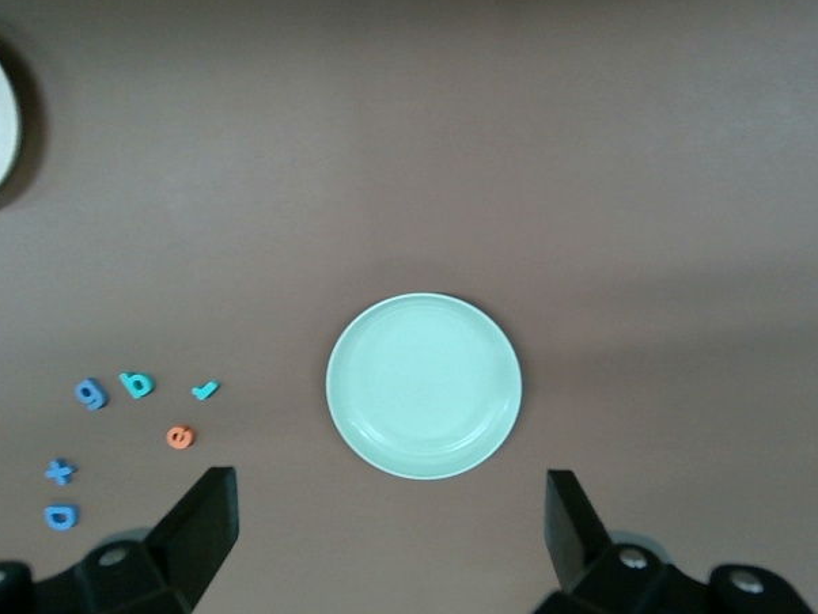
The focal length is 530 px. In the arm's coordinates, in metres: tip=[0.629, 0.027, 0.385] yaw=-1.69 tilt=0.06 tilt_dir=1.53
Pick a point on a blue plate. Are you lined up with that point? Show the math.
Blue plate: pixel (423, 379)
Spot straight below the gripper: (438, 304)
Gap right in the image ≈ -0.017 m
Gap up in the image ≈ -0.083 m
Image right, in the arm's axes = (cos(yaw), sin(yaw)) = (cos(-1.69), sin(-1.69)) = (-0.119, -0.993)
Image up, in the arm's axes = (-sin(yaw), cos(yaw)) = (0.993, -0.119)
Move = gap right × image right + gap up × image up = -0.017 × (-0.119, -0.993) + (-0.083) × (0.993, -0.119) = (-0.080, 0.027) m
Target = tip + move = (0.629, 0.027) + (-0.080, 0.027) = (0.549, 0.054) m
Distance to move = √((-0.080)² + 0.027²) = 0.084 m
Lined up (within 0.02 m)? 0.084 ≥ 0.02, so no
